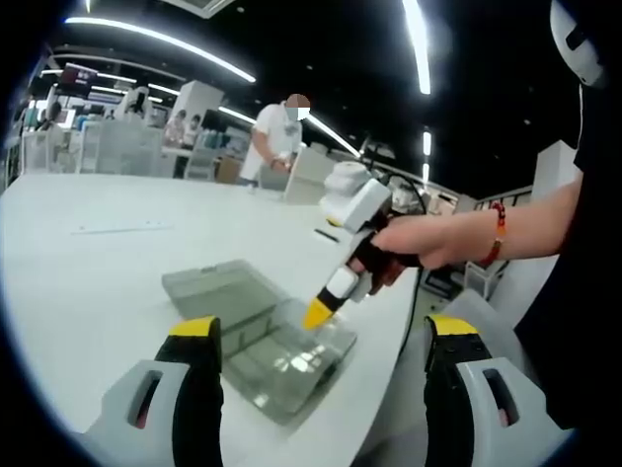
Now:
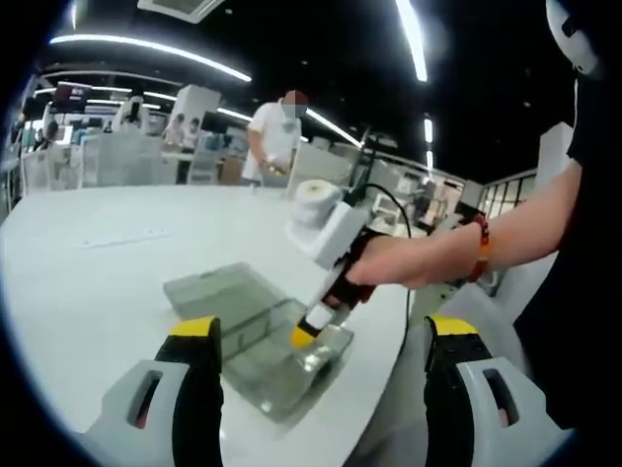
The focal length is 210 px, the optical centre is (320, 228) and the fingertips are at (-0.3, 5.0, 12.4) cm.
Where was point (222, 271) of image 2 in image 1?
[222, 267]
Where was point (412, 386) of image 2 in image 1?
[412, 390]
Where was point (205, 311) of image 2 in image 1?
[205, 308]
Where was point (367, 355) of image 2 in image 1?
[369, 358]
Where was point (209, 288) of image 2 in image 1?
[209, 284]
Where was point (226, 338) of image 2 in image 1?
[226, 336]
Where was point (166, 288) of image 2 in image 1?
[165, 281]
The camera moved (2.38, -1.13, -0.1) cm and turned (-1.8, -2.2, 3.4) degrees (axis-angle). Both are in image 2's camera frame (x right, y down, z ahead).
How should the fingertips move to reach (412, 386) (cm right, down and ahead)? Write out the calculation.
In image 1: (412, 390)
Lens distortion: too large to triangulate
Depth by eye ≈ 21.4 cm
Right of the camera ≈ 13.2 cm
Down from the camera ≈ 22.6 cm
Offset = (right, down, depth) - fingertips = (13.2, 22.6, 21.4) - (-0.3, 5.0, 12.4) = (13.5, 17.6, 9.0) cm
Between the fingers? no
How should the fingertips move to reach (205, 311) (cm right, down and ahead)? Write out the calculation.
In image 1: (205, 308)
Lens distortion: too large to triangulate
Depth by eye ≈ 24.1 cm
Right of the camera ≈ -15.7 cm
Down from the camera ≈ 11.4 cm
Offset = (right, down, depth) - fingertips = (-15.7, 11.4, 24.1) - (-0.3, 5.0, 12.4) = (-15.4, 6.4, 11.7) cm
Between the fingers? no
